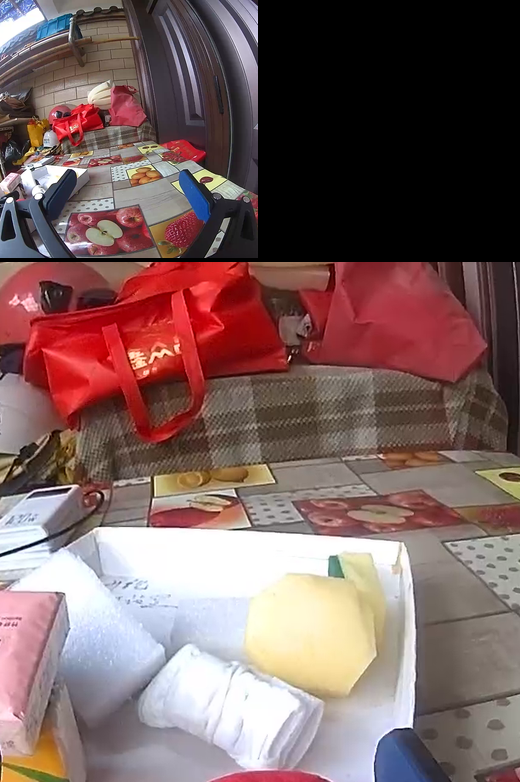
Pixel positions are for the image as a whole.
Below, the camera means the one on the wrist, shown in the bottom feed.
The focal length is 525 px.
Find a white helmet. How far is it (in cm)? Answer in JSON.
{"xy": [2, 409], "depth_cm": 87.6}
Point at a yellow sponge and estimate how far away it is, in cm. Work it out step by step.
Location: (312, 634)
Opposite edges: (245, 628), (375, 642)
Apparent size = √((375 − 245)² + (642 − 628)²) = 131 px
True size ≈ 6.7 cm
Distance = focal length × true size ÷ apparent size = 525 × 6.7 ÷ 131 = 26.9 cm
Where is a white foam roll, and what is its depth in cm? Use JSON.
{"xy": [101, 630], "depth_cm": 25.9}
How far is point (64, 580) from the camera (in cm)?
27.2
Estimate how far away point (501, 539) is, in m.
0.424
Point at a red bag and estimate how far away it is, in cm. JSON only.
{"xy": [152, 341], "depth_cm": 73.9}
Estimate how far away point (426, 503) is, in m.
0.527
